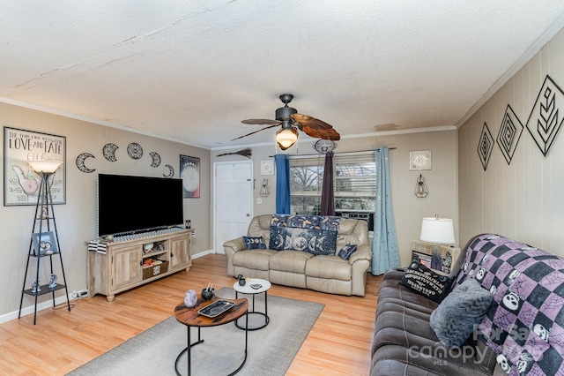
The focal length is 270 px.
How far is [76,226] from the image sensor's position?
11.8 feet

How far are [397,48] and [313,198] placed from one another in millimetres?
3493

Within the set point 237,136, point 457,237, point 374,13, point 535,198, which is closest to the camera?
point 374,13

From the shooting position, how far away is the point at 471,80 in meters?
2.52

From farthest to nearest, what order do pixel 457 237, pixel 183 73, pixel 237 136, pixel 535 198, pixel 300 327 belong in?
pixel 237 136
pixel 457 237
pixel 300 327
pixel 183 73
pixel 535 198

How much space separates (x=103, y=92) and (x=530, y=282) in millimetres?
3668

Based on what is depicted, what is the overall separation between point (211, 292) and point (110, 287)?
196cm

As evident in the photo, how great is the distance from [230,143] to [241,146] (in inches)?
9.8

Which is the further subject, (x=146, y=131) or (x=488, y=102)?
(x=146, y=131)

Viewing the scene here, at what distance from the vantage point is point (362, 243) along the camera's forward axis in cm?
409

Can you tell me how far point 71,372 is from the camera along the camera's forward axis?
2.11 meters

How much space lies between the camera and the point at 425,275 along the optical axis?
2.45 meters

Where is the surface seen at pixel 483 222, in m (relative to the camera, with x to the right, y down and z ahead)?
(2.26, 0.39, 3.04)

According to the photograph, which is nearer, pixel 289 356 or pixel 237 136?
pixel 289 356

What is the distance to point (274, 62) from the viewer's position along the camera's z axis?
2135 millimetres

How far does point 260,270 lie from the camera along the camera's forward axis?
403 centimetres

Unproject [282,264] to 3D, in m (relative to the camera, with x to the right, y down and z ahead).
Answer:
(0.01, 1.09, 3.88)

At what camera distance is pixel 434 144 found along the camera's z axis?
14.3ft

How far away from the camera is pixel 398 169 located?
4.56 meters

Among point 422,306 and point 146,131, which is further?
point 146,131

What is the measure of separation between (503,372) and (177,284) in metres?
3.88

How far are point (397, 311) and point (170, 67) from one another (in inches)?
103

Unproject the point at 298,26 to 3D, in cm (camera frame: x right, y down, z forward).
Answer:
(10, -100, 167)
